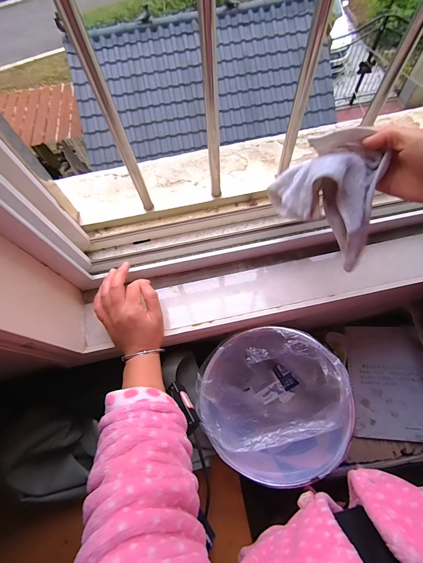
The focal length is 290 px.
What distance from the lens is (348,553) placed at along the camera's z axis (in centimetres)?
23.0

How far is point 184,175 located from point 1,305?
0.420m

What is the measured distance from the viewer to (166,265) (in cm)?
49.8

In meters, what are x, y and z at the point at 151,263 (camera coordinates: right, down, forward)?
(-0.101, -0.031, 0.490)

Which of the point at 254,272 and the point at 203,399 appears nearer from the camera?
the point at 203,399

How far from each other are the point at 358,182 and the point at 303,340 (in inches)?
9.57

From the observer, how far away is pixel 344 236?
37.0 centimetres

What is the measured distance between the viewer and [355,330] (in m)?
0.746

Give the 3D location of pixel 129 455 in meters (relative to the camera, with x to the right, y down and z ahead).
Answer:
(-0.083, 0.176, 0.293)

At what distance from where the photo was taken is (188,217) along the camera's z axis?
566mm

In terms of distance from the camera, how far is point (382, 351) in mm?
720

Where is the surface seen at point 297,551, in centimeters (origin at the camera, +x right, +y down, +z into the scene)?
(7.3, 23.0, 24.8)

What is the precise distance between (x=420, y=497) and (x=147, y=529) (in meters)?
0.232

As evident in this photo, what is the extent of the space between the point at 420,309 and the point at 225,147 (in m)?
0.567

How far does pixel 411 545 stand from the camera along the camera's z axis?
20.5 centimetres

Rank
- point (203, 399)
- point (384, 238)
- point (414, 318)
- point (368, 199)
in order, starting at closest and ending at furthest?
1. point (368, 199)
2. point (203, 399)
3. point (384, 238)
4. point (414, 318)

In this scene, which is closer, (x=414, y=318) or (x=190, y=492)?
(x=190, y=492)

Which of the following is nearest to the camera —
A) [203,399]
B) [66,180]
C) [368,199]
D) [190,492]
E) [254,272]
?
[190,492]

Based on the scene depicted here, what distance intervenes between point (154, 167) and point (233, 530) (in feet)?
2.387

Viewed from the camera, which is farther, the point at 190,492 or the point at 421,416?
the point at 421,416

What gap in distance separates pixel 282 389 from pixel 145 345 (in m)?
0.375

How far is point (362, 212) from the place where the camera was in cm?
35.5

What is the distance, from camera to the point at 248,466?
473mm
